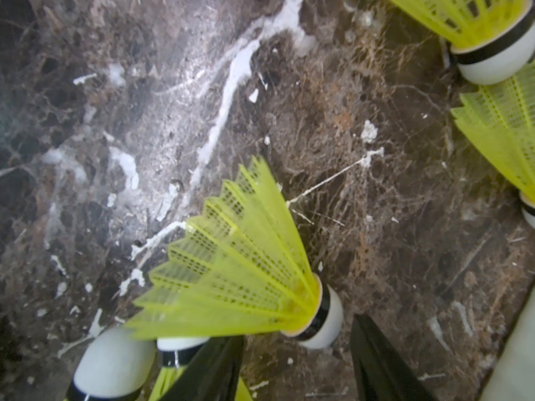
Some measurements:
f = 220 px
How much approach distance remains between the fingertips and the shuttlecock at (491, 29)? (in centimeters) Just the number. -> 4.4
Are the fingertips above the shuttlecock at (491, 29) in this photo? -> no
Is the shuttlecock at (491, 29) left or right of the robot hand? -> right
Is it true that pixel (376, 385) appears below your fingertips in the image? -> yes
